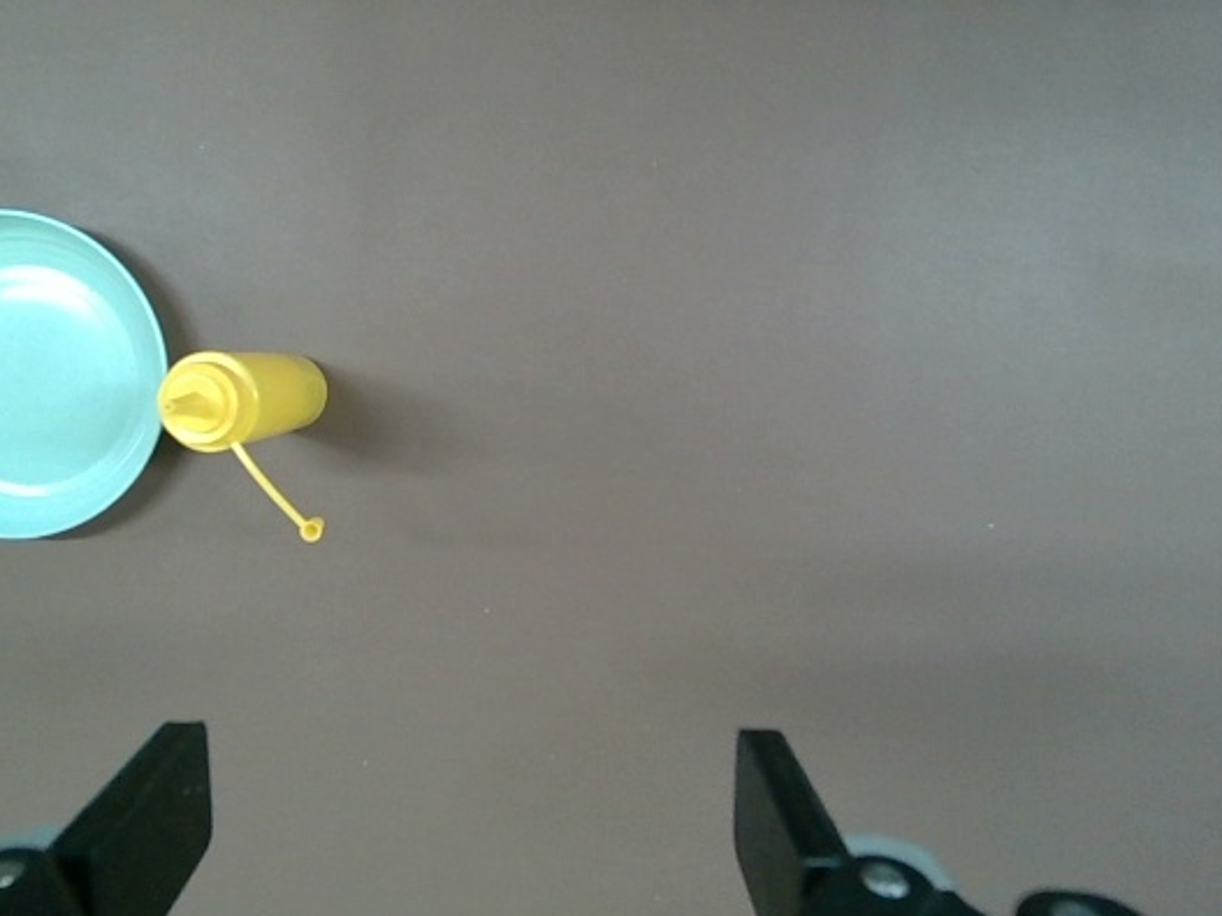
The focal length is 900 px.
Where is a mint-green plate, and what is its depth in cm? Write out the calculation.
Pixel: (5, 358)
Edges: (4, 212), (4, 536)
Size in pixels = 536 − 212 = 324 px
Physical size ≈ 19.8 cm
Depth = focal length × physical size ÷ size in pixels = 900 × 19.8 ÷ 324 = 55.0 cm
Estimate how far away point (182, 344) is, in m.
0.559
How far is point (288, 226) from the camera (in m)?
0.551
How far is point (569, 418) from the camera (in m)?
0.557
